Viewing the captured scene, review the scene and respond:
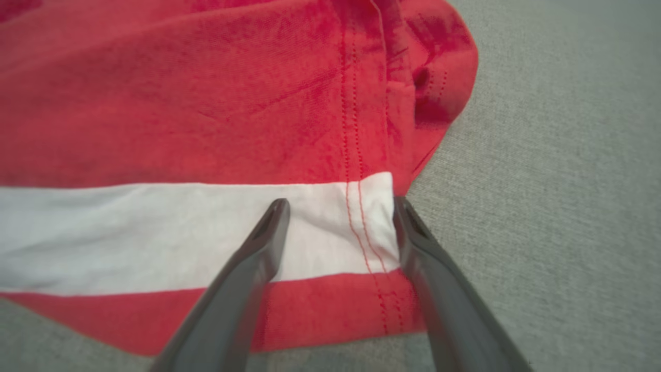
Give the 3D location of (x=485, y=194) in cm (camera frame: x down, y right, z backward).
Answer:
(0.4, 6.9, -11.2)

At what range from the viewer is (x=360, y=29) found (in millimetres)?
112

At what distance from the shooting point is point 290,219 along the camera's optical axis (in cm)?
10.0

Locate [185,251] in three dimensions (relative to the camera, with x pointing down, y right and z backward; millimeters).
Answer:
(24, -52, -91)

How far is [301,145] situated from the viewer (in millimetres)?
107

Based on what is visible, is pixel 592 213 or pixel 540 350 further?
pixel 592 213

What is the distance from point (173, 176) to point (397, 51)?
107mm

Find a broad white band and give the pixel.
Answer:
(155,232)

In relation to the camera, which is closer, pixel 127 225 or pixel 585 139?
pixel 127 225

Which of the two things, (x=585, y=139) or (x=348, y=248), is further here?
(x=585, y=139)

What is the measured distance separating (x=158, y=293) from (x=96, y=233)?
0.105 ft

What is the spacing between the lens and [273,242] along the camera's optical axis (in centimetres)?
8.4

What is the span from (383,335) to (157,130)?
11.5 cm

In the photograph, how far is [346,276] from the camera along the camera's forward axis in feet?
0.290

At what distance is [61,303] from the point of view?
0.081 metres

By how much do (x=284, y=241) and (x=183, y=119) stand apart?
6.5cm

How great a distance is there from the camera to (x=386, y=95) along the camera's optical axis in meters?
0.108

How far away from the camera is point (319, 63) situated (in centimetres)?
10.9
